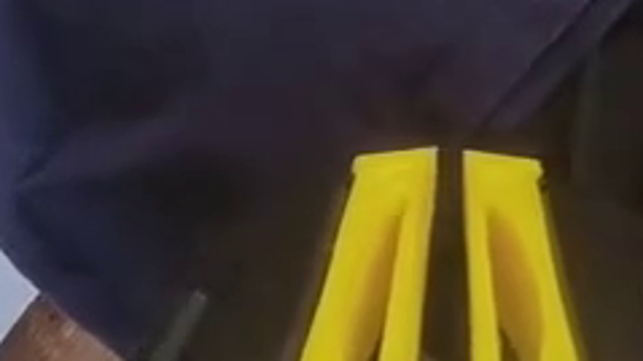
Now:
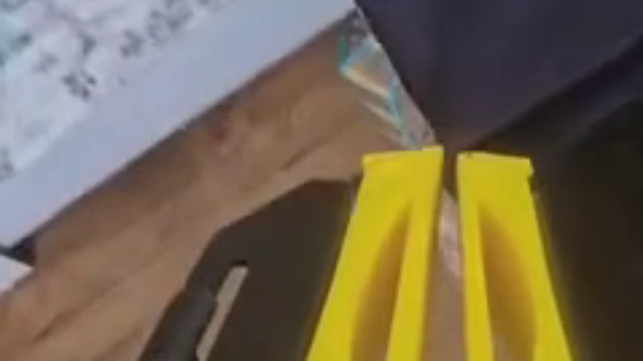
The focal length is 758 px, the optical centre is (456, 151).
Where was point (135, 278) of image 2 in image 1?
out of view
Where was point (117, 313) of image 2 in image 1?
out of view
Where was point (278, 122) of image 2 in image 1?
hidden
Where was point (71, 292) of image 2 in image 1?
out of view
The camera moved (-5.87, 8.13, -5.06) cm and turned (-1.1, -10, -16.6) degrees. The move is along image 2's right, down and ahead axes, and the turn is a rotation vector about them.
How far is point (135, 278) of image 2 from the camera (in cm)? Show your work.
Same point in image 1: out of view, so can't triangulate
Depth ≈ 92.3 cm
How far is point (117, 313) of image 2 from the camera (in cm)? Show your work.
Same point in image 1: out of view, so can't triangulate
Depth ≈ 90.7 cm
